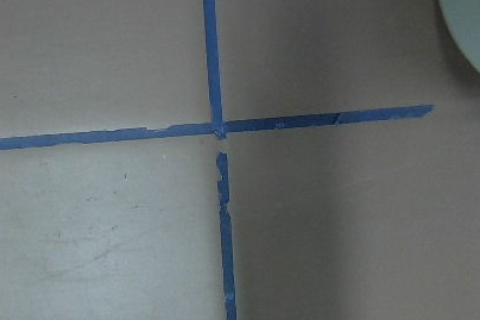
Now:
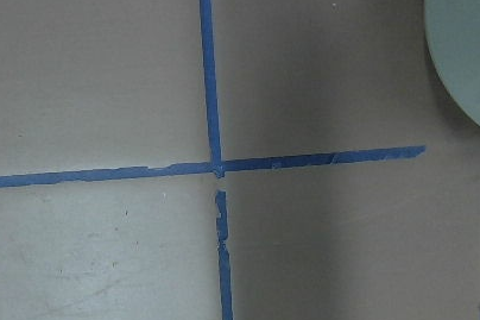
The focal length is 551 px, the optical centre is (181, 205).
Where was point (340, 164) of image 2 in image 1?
[345, 124]
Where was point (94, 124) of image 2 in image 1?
[91, 84]
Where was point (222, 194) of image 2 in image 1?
[223, 156]
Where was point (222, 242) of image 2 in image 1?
[224, 205]
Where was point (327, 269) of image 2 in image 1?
[330, 232]
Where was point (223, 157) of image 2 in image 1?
[225, 118]
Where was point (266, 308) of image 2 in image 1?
[268, 272]
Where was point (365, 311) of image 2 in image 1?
[369, 274]
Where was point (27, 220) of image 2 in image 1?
[24, 184]
